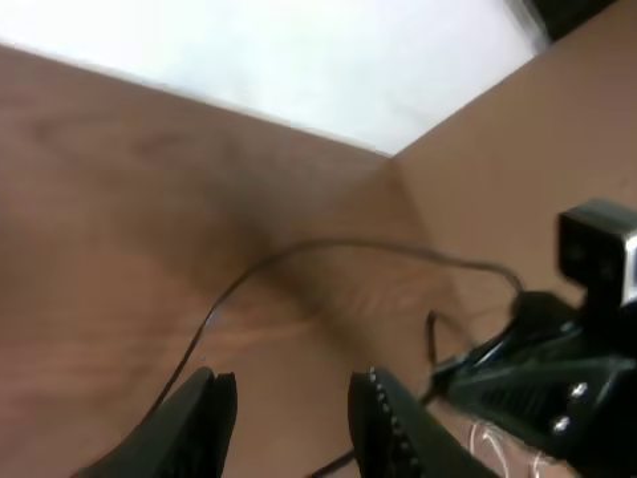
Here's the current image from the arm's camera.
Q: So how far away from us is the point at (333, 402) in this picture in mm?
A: 529 mm.
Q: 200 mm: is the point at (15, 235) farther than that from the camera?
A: Yes.
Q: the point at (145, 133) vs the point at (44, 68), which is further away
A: The point at (145, 133).
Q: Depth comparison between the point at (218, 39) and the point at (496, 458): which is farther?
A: The point at (496, 458).
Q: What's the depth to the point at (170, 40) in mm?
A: 487 mm.
